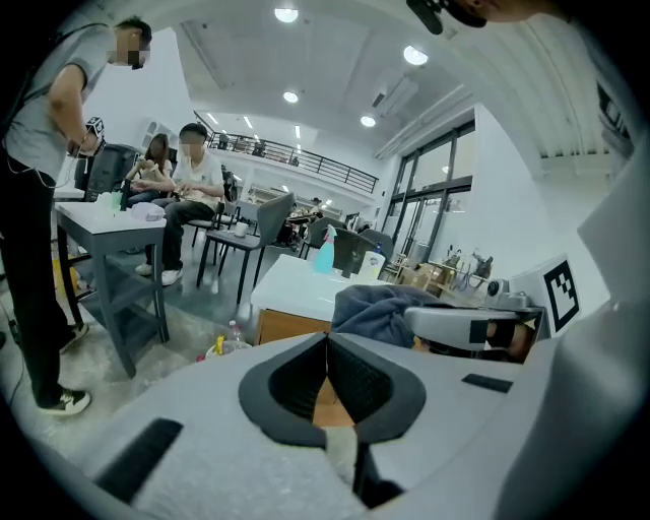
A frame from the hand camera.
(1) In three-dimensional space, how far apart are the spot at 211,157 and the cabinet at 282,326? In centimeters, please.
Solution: roughly 149.7 cm
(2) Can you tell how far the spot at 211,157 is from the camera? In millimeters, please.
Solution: roughly 990 mm
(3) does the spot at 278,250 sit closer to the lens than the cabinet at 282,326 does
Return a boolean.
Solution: false
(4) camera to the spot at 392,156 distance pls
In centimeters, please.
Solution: roughly 512.3 cm
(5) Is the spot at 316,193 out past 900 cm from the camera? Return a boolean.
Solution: false
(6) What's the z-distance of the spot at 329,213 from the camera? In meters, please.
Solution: roughly 6.048 m
